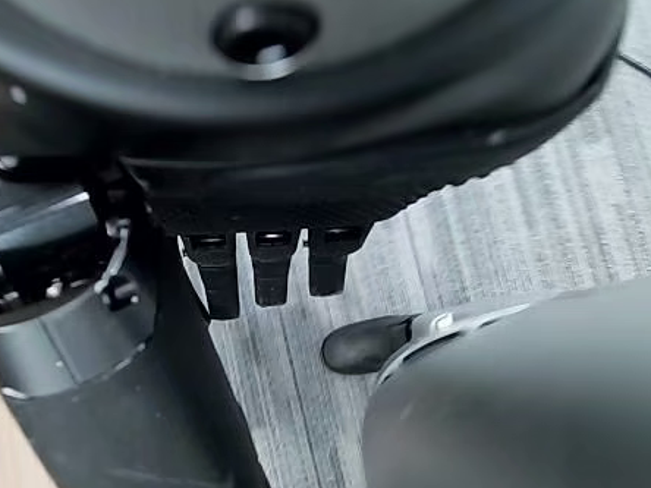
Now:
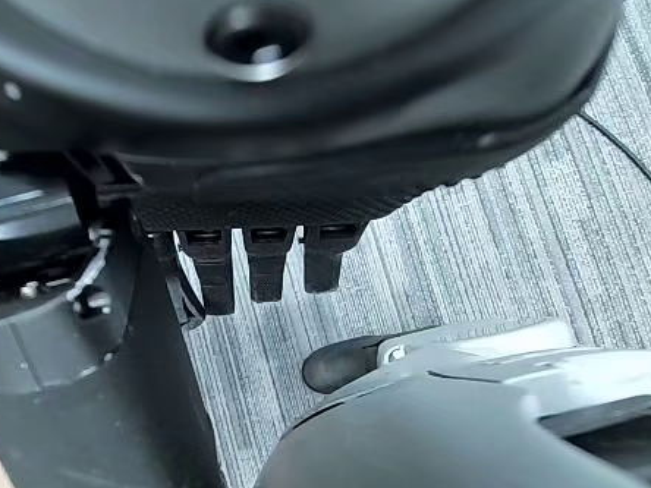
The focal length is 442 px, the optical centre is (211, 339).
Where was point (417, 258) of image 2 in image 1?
[446, 237]
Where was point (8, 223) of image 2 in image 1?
moved
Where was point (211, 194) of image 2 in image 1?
on the gripper
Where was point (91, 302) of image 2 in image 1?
moved
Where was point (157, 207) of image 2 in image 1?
on the gripper
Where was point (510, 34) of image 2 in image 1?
on the gripper
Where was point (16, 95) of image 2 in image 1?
on the gripper
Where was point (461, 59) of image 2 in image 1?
on the gripper
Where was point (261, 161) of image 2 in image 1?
on the gripper
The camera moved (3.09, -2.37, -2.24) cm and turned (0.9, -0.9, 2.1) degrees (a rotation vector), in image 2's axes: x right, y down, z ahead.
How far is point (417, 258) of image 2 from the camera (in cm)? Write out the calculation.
In image 1: (446, 237)
Lens distortion: small
Without the rotation = (446, 237) rotated by (-0.9, 0.9, -2.1) degrees = (450, 235)
Parallax in x = 450 - 417 = 33 px
Pixels from centre = 450 - 211 = 239 px
Depth = (focal length · move right - pixels from centre · move ahead) / parallax = (442 · 3.09 - 239 · (-2.24)) / 33 = (1365.78 - (-535.36)) / 33 = 1901.14 / 33 = 57.6 cm
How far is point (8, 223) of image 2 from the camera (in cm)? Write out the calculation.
In image 1: it moved, so can't triangulate
Estimated depth ≈ 5.9 cm
